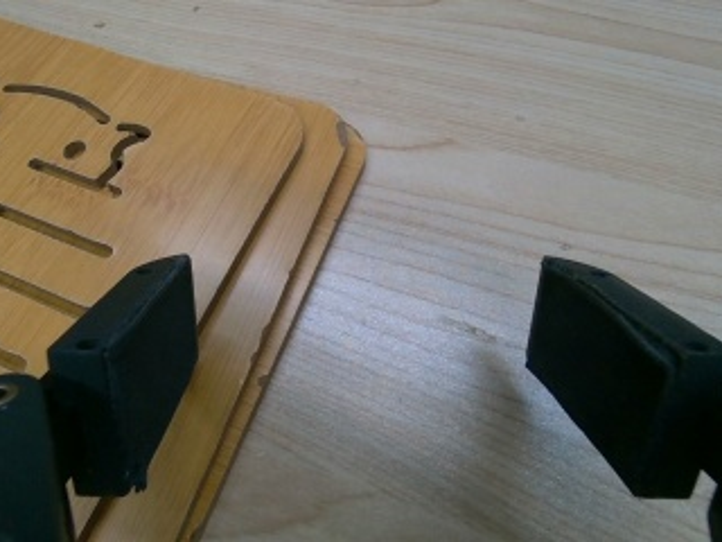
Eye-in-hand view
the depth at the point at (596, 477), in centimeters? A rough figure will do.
10 centimeters
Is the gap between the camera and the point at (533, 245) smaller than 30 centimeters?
Yes
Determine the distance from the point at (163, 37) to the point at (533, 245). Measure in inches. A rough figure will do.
5 inches
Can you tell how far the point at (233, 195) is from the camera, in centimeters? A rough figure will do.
12 centimeters
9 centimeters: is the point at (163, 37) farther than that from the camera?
Yes
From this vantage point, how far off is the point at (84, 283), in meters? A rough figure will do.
0.11 meters
